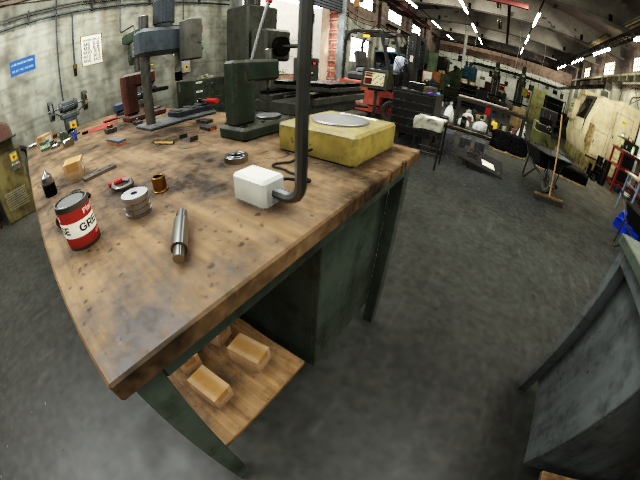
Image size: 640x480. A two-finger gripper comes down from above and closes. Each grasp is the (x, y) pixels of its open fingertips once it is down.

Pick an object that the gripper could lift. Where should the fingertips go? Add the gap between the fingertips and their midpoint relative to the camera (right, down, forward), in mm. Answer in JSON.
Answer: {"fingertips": [[169, 239], [195, 234]], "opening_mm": 46, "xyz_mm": [-229, -5, 442]}

